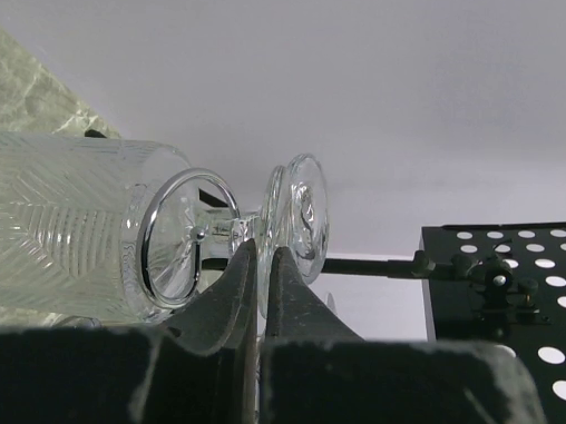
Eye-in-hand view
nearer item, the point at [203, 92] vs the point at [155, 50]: The point at [155, 50]
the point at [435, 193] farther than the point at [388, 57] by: 11.9 inches
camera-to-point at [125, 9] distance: 16.5 inches
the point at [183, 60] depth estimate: 19.2 inches
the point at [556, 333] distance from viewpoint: 17.3 inches
